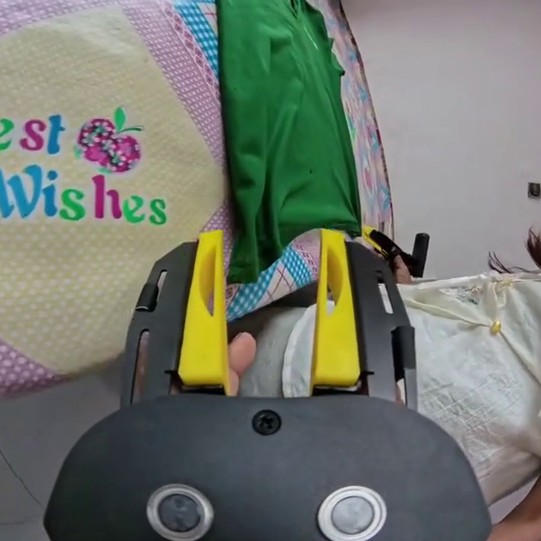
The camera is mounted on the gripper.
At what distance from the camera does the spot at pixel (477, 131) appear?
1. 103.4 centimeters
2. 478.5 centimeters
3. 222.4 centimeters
1
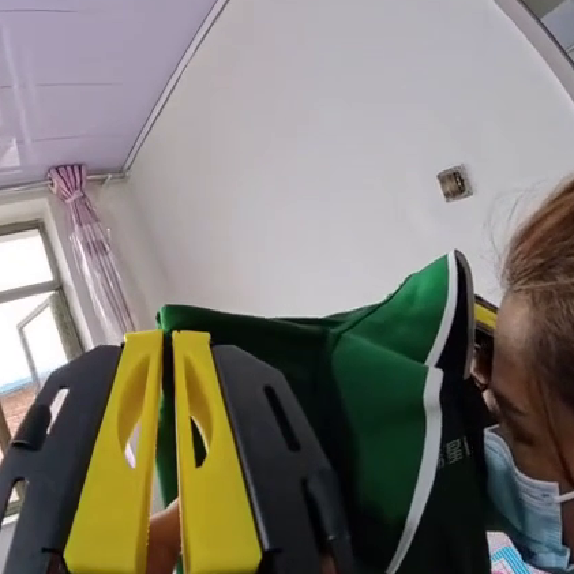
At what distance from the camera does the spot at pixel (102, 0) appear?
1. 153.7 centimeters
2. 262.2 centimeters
1
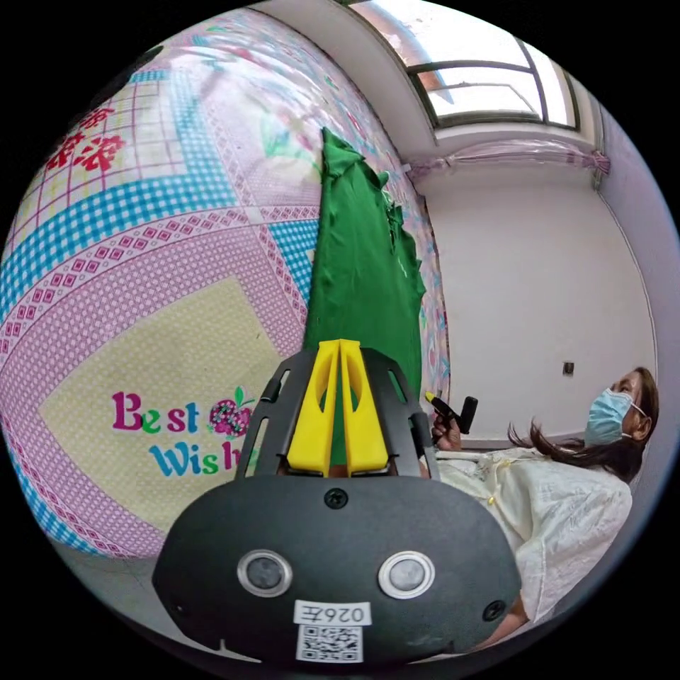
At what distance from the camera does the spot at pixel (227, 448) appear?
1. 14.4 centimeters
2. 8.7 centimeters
1
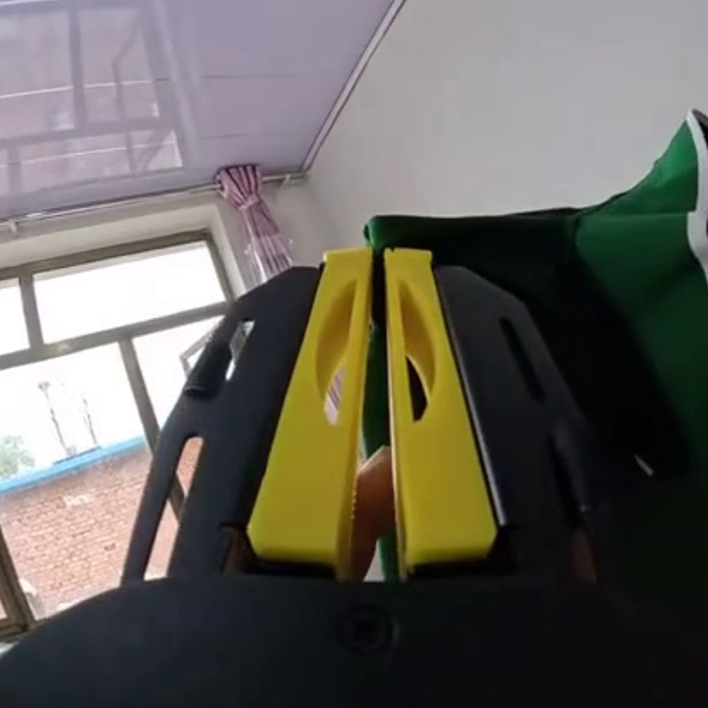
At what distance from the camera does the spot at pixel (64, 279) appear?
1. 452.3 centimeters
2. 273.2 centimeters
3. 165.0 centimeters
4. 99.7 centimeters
2
